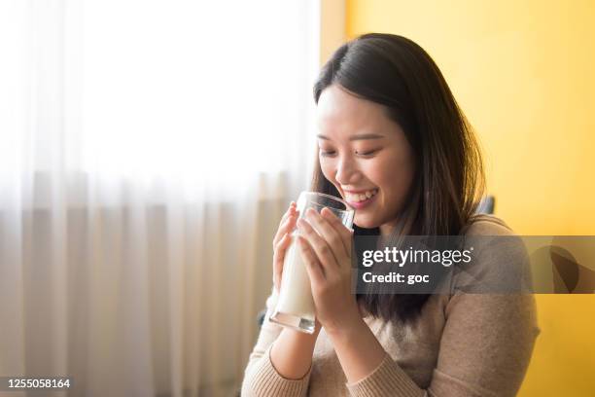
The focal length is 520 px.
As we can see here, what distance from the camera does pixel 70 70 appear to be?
1.58 metres

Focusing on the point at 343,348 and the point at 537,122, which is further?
the point at 537,122

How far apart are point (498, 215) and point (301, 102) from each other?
0.97 meters

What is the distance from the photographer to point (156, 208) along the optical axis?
1.80 meters

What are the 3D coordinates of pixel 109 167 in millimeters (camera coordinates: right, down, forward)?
(-610, -99, 1687)

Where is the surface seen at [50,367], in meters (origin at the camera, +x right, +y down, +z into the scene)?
(-0.78, 0.53, 1.65)

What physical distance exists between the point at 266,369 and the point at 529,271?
1.36 feet

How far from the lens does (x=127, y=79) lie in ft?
5.51

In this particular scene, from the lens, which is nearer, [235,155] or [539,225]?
[539,225]

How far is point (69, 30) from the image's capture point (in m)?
1.57

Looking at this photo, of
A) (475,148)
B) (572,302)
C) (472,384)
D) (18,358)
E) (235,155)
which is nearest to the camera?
(472,384)

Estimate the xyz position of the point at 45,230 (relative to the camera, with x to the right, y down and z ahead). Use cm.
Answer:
(-79, 10, 162)

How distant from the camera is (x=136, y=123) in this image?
171 centimetres

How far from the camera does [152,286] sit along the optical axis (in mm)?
1827

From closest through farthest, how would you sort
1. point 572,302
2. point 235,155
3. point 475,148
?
point 475,148 → point 572,302 → point 235,155

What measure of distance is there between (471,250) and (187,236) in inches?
51.2

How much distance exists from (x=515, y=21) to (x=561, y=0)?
13cm

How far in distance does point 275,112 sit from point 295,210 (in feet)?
4.25

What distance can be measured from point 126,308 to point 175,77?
80cm

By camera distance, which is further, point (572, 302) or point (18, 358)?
point (18, 358)

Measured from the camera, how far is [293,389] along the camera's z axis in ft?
2.57

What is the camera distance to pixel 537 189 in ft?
3.88

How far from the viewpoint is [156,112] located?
174cm
